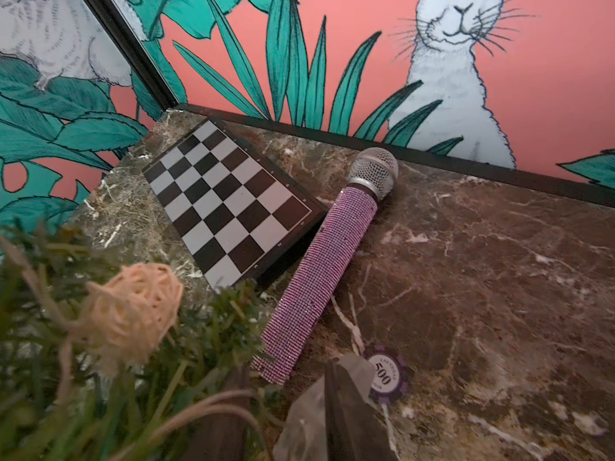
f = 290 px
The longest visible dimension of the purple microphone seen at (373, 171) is 22.8 cm.
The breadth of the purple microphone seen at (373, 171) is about 3.8 cm.
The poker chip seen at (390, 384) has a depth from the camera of 23.0 cm.
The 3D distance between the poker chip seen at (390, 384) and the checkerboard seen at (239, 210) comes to 22.0 cm.
